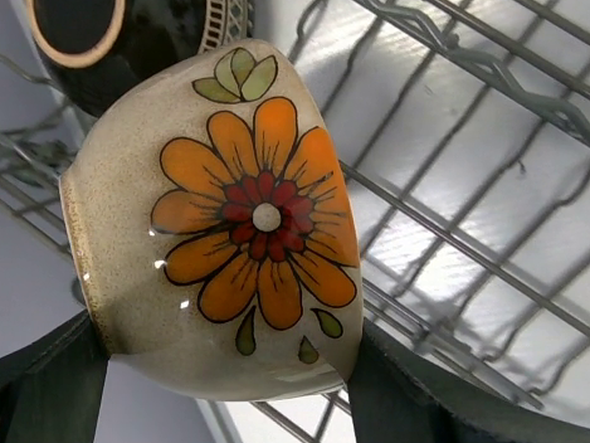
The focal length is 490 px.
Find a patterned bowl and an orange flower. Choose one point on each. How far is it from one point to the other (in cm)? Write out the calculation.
Patterned bowl: pixel (206, 207), depth ≈ 11.1 cm
Orange flower: pixel (259, 198), depth ≈ 11.2 cm
Gap across the image ≈ 1.2 cm
Depth gap = 11.2 − 11.1 = 0.1 cm
Distance = √(gap across the image² + depth gap²) = √(1.2² + 0.1²) = 1.2 cm
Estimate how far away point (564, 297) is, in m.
0.24
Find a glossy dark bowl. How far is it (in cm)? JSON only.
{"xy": [111, 20], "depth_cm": 19.5}
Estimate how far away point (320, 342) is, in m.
0.12
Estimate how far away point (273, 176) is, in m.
0.11
